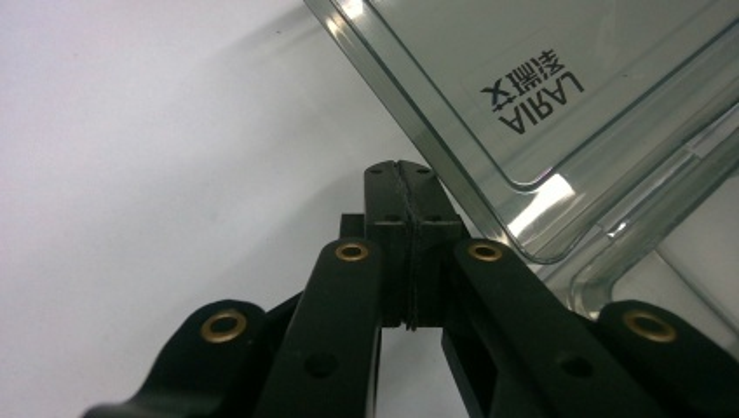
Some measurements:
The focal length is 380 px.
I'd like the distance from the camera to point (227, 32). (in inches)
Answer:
About 5.3 in from the camera.
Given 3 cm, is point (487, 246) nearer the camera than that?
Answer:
nope
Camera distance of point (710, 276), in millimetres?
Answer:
Around 108 mm.
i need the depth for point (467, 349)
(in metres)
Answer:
Approximately 0.074 m.
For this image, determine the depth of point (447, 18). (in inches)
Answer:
The depth is 5.4 in.
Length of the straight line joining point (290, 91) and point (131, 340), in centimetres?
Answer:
I'd say 8.8 cm.
